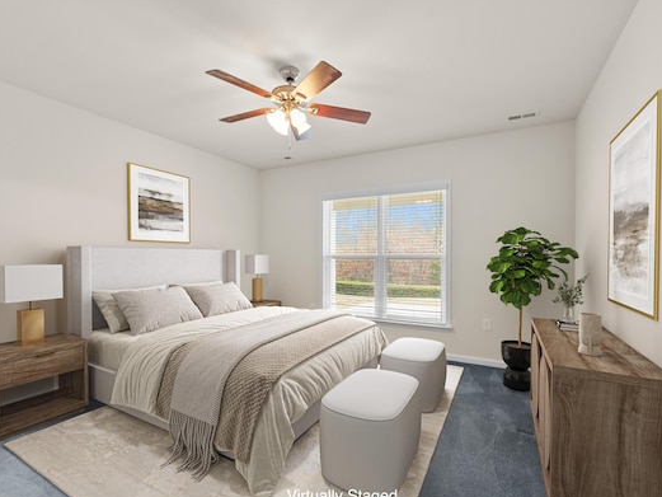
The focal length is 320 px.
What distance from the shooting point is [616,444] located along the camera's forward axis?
50.6 inches

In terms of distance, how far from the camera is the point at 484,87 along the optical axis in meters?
2.67

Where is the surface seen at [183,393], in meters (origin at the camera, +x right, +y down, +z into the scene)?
(-0.92, 0.91, 2.05)

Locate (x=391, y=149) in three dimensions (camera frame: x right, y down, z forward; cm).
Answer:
(81, -130, 428)

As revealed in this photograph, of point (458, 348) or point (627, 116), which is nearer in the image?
point (627, 116)

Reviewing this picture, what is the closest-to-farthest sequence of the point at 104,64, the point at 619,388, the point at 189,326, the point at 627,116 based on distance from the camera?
1. the point at 619,388
2. the point at 627,116
3. the point at 104,64
4. the point at 189,326

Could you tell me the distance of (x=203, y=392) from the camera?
1978 millimetres

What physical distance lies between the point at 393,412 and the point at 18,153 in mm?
3560

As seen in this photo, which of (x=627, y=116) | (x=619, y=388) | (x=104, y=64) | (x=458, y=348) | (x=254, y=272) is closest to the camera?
(x=619, y=388)

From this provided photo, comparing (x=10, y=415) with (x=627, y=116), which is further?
(x=10, y=415)

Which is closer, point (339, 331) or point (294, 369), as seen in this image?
point (294, 369)

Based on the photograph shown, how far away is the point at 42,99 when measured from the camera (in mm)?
2963

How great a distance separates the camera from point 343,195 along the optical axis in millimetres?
4639

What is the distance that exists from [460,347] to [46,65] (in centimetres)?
462

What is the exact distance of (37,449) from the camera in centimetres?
215

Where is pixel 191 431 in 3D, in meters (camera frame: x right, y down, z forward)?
(-0.86, 1.13, 2.00)

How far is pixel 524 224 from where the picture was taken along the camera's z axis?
11.5 feet

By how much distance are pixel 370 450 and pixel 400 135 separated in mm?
3249

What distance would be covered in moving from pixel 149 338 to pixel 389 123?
3.01m

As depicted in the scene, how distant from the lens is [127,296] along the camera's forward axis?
9.91 ft

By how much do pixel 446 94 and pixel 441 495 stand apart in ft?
9.56

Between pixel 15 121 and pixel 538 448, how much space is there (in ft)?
15.4

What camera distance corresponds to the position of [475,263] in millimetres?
3749
